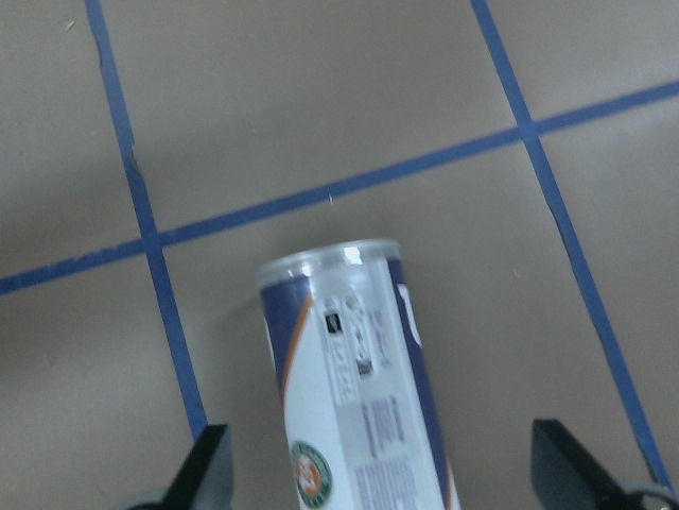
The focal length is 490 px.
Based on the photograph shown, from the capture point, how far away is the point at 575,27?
0.322 meters

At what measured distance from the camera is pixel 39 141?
0.996ft

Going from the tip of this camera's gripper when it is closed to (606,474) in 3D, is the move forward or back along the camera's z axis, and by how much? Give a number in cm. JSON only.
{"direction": "back", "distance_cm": 4.7}

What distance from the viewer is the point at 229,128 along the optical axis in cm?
30.8

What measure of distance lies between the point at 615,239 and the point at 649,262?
0.025 meters

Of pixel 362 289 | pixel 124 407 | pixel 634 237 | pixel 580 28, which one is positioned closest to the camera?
pixel 362 289

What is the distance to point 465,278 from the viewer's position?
0.295 m

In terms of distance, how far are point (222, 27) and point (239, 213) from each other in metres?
0.124

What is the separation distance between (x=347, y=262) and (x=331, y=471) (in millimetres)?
89

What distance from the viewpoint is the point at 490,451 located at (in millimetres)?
280

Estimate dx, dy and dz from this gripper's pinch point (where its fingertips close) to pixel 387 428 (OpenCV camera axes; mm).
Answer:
(8, 16, 50)

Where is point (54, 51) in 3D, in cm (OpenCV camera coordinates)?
(-18.3, -13.1, 31.3)

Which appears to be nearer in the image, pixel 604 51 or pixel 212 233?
pixel 212 233

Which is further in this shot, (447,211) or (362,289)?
(447,211)

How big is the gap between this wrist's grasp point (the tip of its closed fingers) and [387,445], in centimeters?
5.4

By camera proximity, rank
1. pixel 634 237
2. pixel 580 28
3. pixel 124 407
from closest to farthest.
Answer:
pixel 124 407, pixel 634 237, pixel 580 28

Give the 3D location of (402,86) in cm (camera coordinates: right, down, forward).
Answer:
(3.9, -10.8, 31.3)

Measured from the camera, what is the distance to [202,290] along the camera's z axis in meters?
0.292

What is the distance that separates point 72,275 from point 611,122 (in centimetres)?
34.6

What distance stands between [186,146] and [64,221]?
0.281 ft

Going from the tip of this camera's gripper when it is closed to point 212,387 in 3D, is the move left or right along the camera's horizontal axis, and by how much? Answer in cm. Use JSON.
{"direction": "left", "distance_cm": 8.6}

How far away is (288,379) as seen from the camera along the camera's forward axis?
22.2 centimetres

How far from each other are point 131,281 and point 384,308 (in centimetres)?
16.0

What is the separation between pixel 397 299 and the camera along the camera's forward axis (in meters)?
0.230

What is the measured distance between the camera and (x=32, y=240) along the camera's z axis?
0.965 ft

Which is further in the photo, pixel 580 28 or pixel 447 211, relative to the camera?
pixel 580 28

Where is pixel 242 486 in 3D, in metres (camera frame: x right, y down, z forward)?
(-0.055, 0.128, 0.275)
